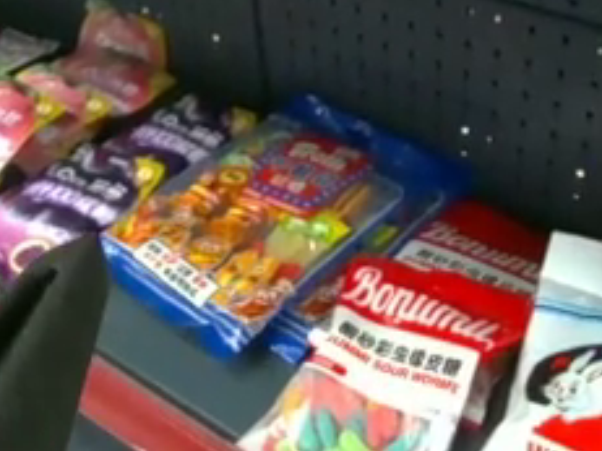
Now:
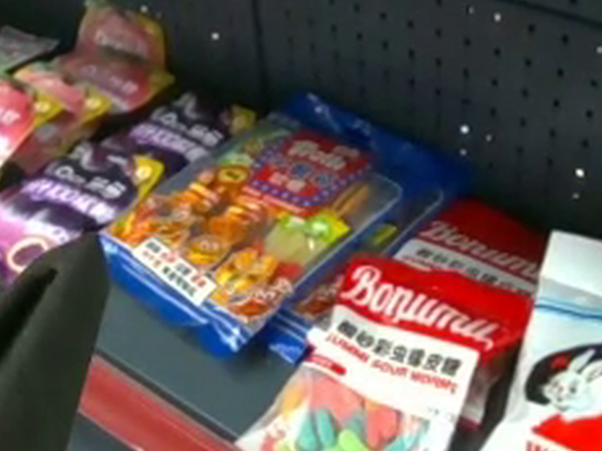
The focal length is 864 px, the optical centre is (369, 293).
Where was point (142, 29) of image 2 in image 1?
[142, 31]
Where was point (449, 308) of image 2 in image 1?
[450, 309]
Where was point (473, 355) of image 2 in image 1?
[473, 356]
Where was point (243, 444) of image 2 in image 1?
[245, 444]
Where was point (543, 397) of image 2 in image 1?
[544, 397]
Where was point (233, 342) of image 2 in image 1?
[234, 343]
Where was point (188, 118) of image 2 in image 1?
[189, 120]
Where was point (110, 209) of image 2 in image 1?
[112, 211]
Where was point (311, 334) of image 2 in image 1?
[312, 335]
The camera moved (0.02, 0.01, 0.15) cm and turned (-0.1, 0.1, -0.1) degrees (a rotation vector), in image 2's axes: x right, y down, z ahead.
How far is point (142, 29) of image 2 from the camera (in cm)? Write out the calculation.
In image 1: (142, 31)
Lens distortion: small
With the camera's turn undone = (142, 31) rotated by (0.1, -0.1, 0.1) degrees = (141, 29)
Shift in x = 141 − 142 = -1 px, too small to triangulate
Depth by eye ≈ 81.7 cm
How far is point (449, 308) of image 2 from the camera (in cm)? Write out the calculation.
In image 1: (450, 309)
Lens distortion: small
With the camera's turn undone = (450, 309) rotated by (0.1, -0.1, 0.1) degrees = (448, 308)
Shift in x = 448 − 449 = -1 px, too small to triangulate
Depth by eye ≈ 53.6 cm
